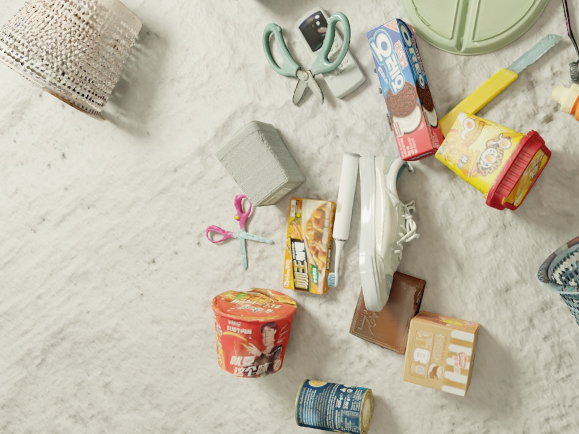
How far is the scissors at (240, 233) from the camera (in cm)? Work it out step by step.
Opposite edges: (206, 229), (247, 267)
Real span parallel to the image plane ~ 9.9 cm
Span in the image = sqrt((247 - 206)**2 + (267 - 229)**2) = 56 px
Focal length ~ 550 px
Distance = focal length * real span / span in the image = 550 * 9.9 / 56 = 97.2 cm
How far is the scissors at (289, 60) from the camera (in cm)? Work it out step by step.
Opposite edges: (341, 12), (296, 105)
Real span parallel to the image plane ~ 16.7 cm
Span in the image = sqrt((341 - 296)**2 + (105 - 12)**2) = 103 px
Distance = focal length * real span / span in the image = 550 * 16.7 / 103 = 89.2 cm
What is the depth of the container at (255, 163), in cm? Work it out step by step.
Opposite edges: (238, 131), (286, 195)
Real span parallel to the image plane ~ 13.1 cm
Span in the image = sqrt((286 - 238)**2 + (195 - 131)**2) = 80 px
Distance = focal length * real span / span in the image = 550 * 13.1 / 80 = 90.1 cm
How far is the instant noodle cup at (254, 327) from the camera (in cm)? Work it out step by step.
Opposite edges: (254, 288), (254, 377)
Real span parallel to the image plane ~ 14.6 cm
Span in the image = 377 - 288 = 89 px
Distance = focal length * real span / span in the image = 550 * 14.6 / 89 = 90.2 cm
